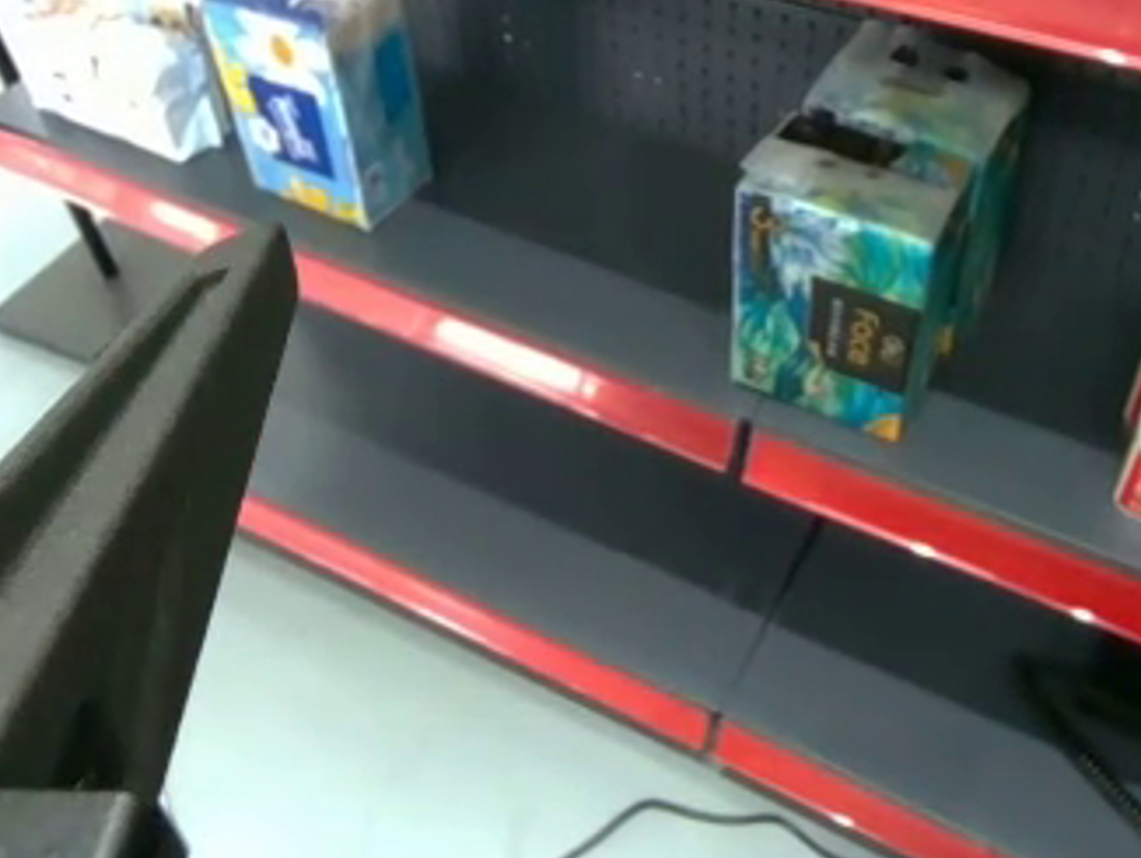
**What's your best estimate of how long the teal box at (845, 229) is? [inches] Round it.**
Estimated 8 inches.

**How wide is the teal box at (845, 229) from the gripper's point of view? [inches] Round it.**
Around 5 inches across.

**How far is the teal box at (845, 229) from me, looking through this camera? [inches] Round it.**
Roughly 27 inches.

